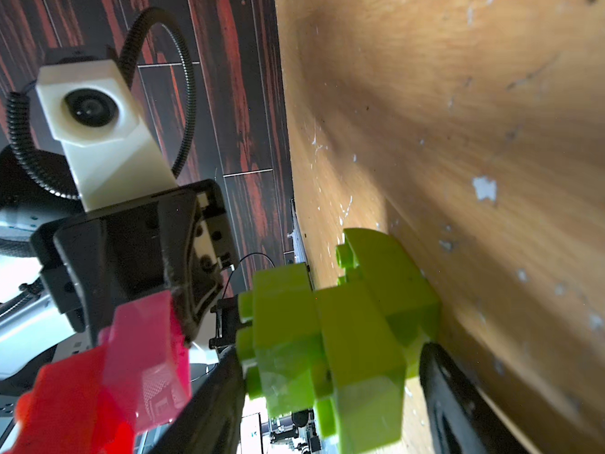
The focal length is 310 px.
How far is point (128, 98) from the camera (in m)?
0.150
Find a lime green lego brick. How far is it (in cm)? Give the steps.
Position in the image: (363, 349)
Edges: (331, 372), (404, 360)
Size in the image = √((404 − 331)² + (372 − 360)²) = 74 px
Physical size ≈ 1.8 cm
Depth = focal length × physical size ÷ size in the image = 310 × 1.8 ÷ 74 = 7.5 cm
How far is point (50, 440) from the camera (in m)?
0.084
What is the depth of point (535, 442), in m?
0.062
